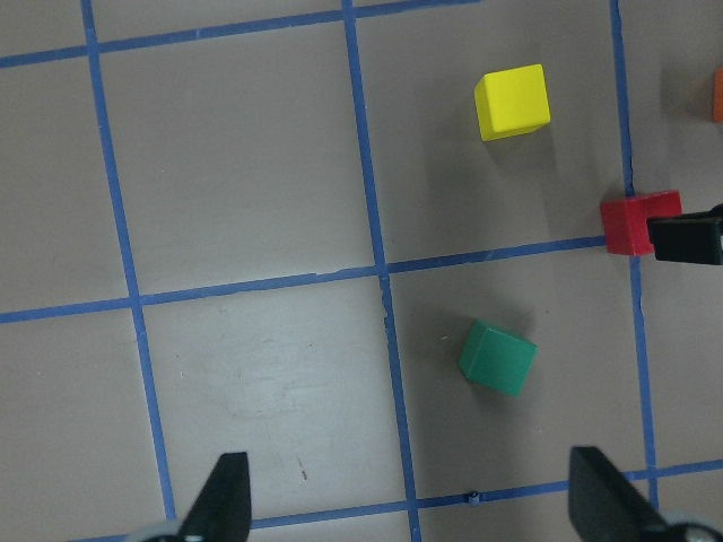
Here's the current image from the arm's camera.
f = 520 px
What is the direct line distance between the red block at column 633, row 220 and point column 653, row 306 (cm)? That's roughly 10.8 centimetres.
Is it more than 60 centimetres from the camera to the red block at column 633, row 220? No
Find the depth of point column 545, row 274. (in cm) Roughly 50.1 centimetres.
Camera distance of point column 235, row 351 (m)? It's about 0.507 metres away.
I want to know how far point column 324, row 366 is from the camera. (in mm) Maybe 509 millimetres.
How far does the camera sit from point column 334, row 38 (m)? Estimated at 0.481 metres.
